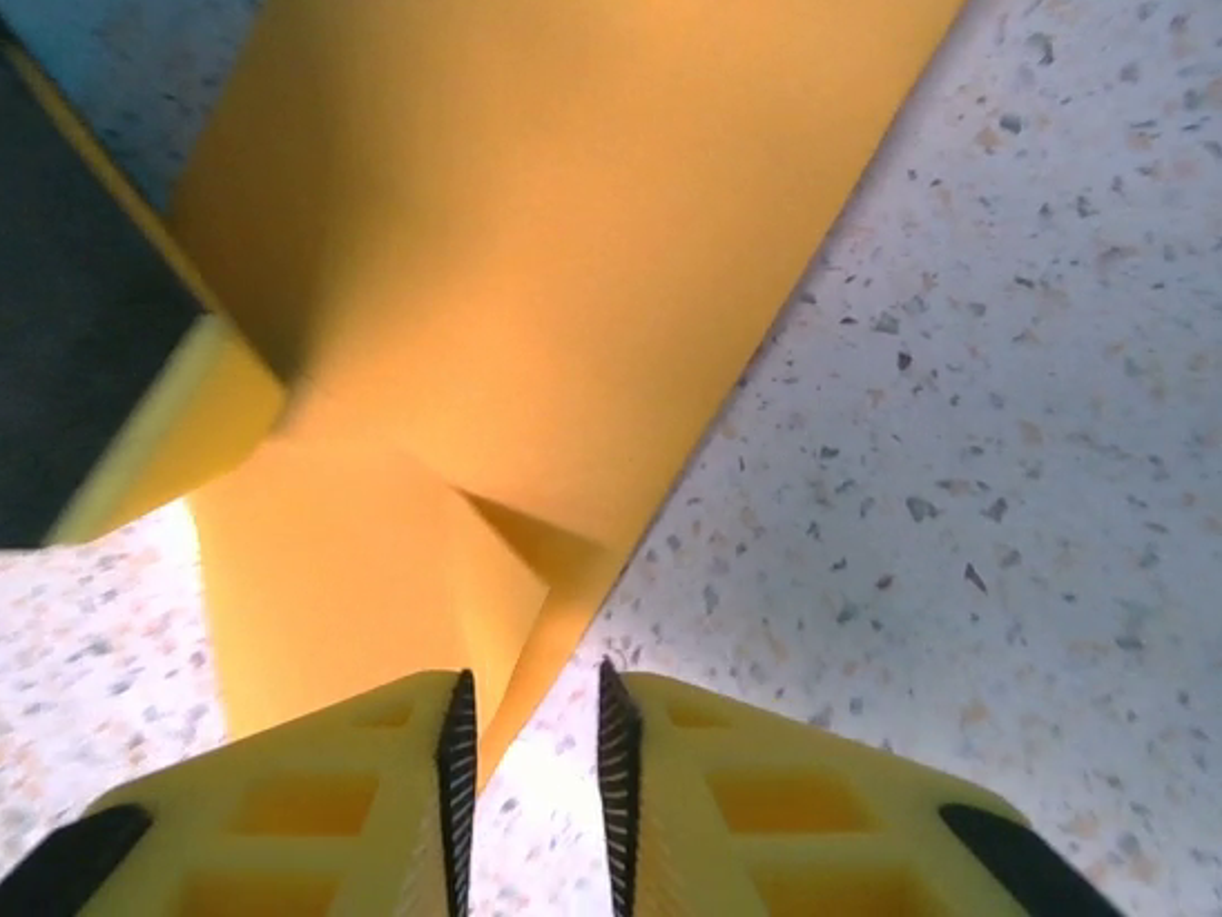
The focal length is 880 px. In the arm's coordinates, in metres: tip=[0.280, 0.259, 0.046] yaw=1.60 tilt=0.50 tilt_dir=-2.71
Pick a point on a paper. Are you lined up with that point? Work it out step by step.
Paper: at (567, 184)
Spot straight below the gripper: (595, 613)
Offset right in the picture ≈ -0.003 m
Offset up in the picture ≈ 0.066 m
Picture right, in the arm's axes = (cos(yaw), sin(yaw)) = (cos(1.60), sin(1.60)) = (-0.029, 1.000)
Picture up, in the arm's axes = (-sin(yaw), cos(yaw)) = (-1.000, -0.029)
Move = offset right × picture right + offset up × picture up = -0.003 × (-0.029, 1.000) + 0.066 × (-1.000, -0.029) = (-0.066, -0.005) m
Goal = tip + move = (0.280, 0.259) + (-0.066, -0.005) = (0.214, 0.254) m
Length of the move = √((-0.066)² + (-0.005)²) = 0.066 m
Lined up (within 0.02 m)? 0.066 ≥ 0.02, so no
